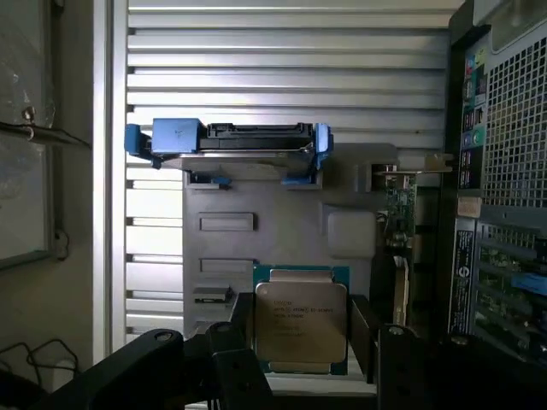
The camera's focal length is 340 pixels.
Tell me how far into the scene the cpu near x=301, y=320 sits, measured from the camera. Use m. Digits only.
0.146
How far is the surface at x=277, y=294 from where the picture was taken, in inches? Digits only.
5.8
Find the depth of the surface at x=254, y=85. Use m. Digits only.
0.346
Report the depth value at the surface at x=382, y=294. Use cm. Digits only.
29.0
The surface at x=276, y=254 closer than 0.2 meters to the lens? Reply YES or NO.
NO
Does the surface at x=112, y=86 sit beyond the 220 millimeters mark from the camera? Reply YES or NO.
YES
